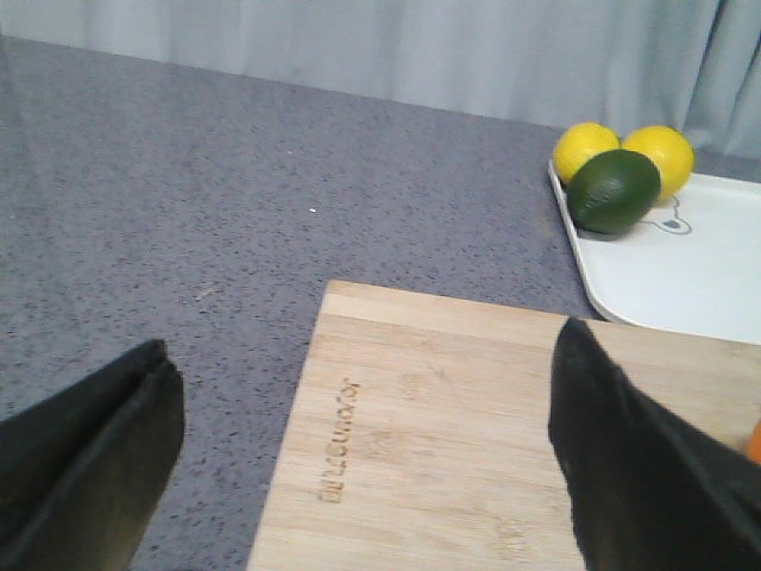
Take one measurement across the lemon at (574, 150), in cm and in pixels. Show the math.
Actual size ≈ 6.0 cm
Edge pixels: (554, 165), (608, 127)
Size in the image = √((608 − 554)² + (165 − 127)²) = 66 px
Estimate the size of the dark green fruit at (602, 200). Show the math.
Actual size ≈ 7.7 cm
Edge pixels: (577, 226), (646, 157)
Size in the image = √((646 − 577)² + (226 − 157)²) = 98 px
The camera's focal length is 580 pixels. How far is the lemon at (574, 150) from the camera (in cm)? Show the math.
Depth = focal length × actual size / size in the image = 580 × 6.0 / 66 = 52.7 cm
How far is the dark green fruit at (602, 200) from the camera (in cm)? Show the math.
Depth = focal length × actual size / size in the image = 580 × 7.7 / 98 = 45.6 cm
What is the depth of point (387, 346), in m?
0.336
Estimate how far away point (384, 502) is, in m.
0.258
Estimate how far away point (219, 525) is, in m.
0.257
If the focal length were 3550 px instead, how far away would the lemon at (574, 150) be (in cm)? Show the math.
Depth = focal length × actual size / size in the image = 3550 × 6.0 / 66 = 322.7 cm
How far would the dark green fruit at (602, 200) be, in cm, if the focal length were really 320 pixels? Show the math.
Depth = focal length × actual size / size in the image = 320 × 7.7 / 98 = 25.1 cm
